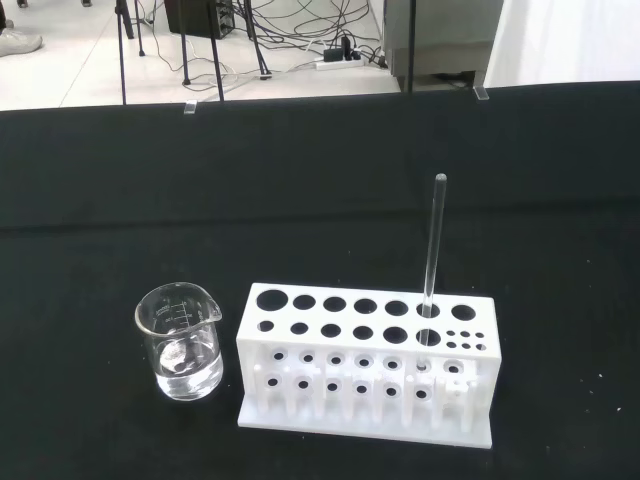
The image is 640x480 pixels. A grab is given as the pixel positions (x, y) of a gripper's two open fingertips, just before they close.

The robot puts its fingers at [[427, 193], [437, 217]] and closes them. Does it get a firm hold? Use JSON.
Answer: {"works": false, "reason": "off_balance"}

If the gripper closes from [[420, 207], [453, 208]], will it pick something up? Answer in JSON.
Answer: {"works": true}

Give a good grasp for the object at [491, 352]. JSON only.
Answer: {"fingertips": [[414, 210], [450, 200]]}

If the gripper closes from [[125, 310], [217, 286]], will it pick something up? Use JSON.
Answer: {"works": false, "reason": "slips"}

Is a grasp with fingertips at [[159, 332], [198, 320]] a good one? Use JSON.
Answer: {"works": false, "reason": "too_narrow"}

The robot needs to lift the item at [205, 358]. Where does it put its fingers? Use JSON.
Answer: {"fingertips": [[131, 341], [227, 313]]}

